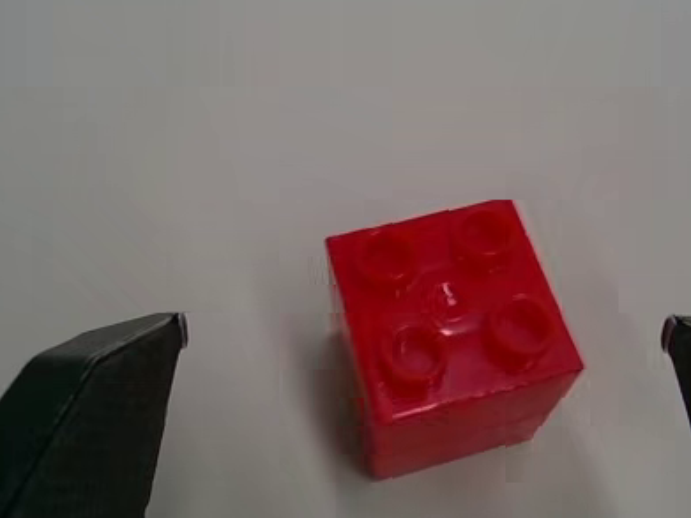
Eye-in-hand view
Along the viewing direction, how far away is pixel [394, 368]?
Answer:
9.6 centimeters
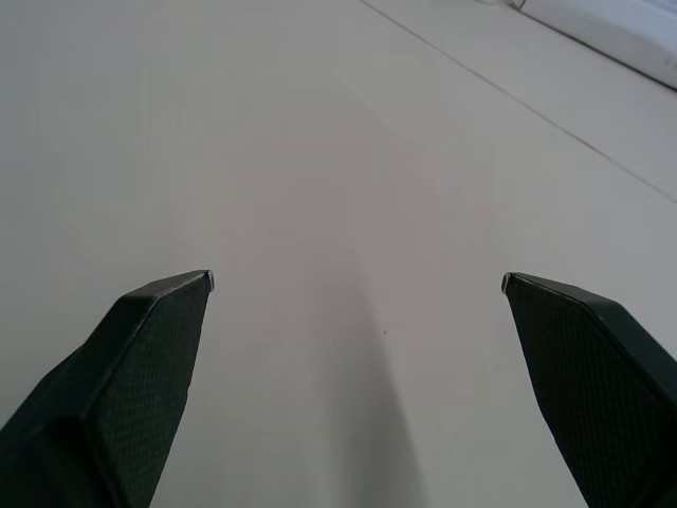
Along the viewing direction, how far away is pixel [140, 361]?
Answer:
6.4 centimeters
